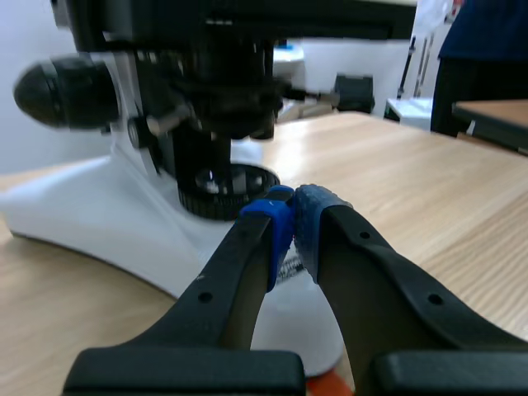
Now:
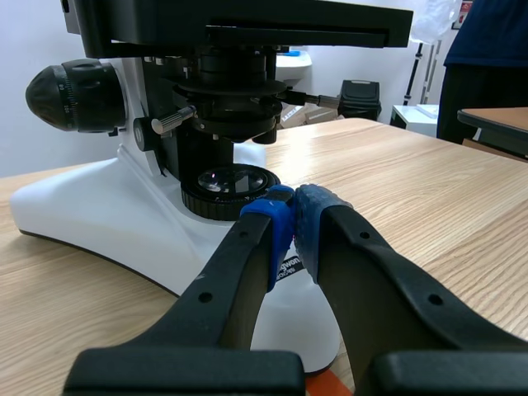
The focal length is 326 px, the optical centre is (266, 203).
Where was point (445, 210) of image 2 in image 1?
[442, 206]
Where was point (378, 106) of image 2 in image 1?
[371, 101]
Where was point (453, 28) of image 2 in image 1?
[446, 21]
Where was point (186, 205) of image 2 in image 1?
[184, 205]
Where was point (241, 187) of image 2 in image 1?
[238, 186]
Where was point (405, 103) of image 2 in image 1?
[398, 97]
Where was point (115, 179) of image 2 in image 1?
[109, 179]
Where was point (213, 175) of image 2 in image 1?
[210, 174]
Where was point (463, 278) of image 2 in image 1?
[462, 275]
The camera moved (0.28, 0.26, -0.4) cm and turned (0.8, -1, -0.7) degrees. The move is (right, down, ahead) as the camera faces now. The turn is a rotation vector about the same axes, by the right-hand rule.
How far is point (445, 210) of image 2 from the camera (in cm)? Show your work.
Same point in image 1: (442, 206)
Lens distortion: small
Corrected for the turn = (442, 206) rotated by (-0.8, 1, 0.7) degrees = (449, 213)
Disparity in x = 449 - 445 = 4 px, too small to triangulate
Depth by eye ~ 36.6 cm
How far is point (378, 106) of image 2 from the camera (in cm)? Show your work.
Same point in image 1: (371, 101)
Lens distortion: small
Corrected for the turn = (371, 101) rotated by (-0.8, 1, 0.7) degrees = (378, 107)
Disparity in y = 107 - 106 = 1 px, too small to triangulate
Depth by eye ~ 219.6 cm
